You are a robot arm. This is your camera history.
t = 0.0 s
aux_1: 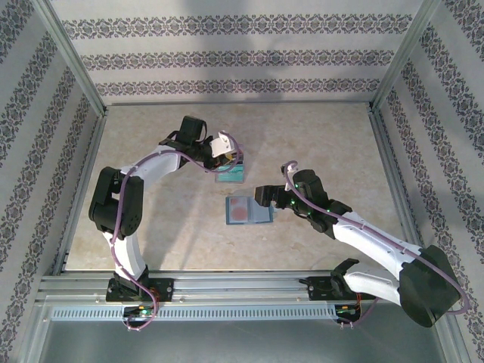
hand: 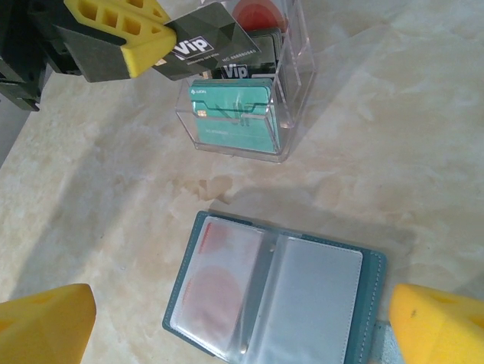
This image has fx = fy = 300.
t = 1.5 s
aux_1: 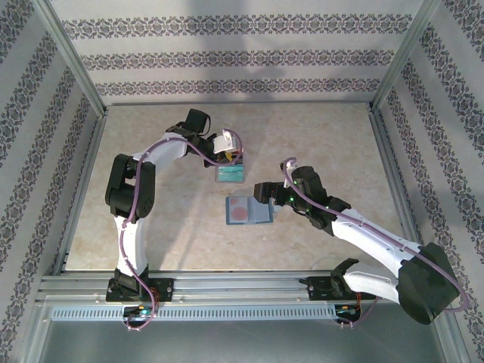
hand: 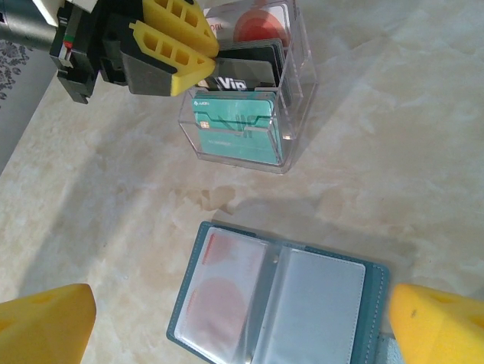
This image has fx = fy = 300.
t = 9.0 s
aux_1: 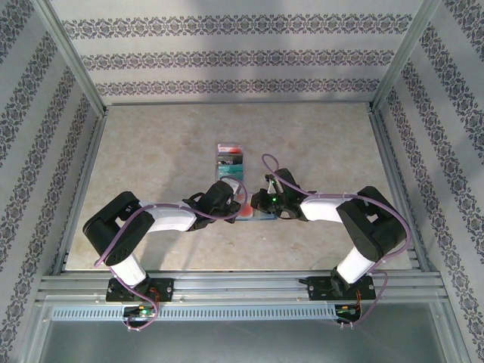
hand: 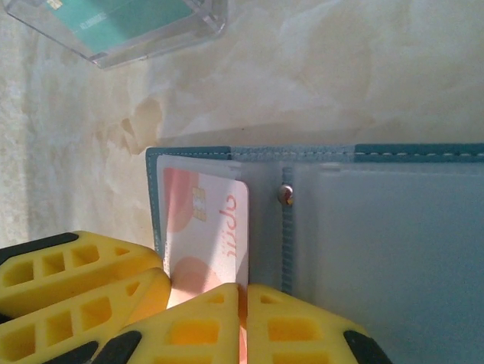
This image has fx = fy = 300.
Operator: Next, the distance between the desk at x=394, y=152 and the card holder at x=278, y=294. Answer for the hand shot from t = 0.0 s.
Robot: 130 mm
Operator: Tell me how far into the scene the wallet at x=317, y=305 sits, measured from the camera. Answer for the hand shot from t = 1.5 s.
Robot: 200 mm
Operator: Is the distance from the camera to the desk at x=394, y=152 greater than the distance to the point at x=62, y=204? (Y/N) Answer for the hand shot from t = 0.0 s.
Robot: N
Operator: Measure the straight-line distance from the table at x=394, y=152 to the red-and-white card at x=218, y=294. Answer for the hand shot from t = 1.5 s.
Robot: 171 mm
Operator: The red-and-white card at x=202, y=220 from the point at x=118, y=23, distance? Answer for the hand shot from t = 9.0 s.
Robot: 96 mm
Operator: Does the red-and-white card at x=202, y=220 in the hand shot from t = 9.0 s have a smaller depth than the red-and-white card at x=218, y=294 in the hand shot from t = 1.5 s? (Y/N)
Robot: Y
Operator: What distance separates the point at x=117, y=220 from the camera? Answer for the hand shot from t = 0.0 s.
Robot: 338 mm
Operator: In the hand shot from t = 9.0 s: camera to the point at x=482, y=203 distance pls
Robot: 60 mm
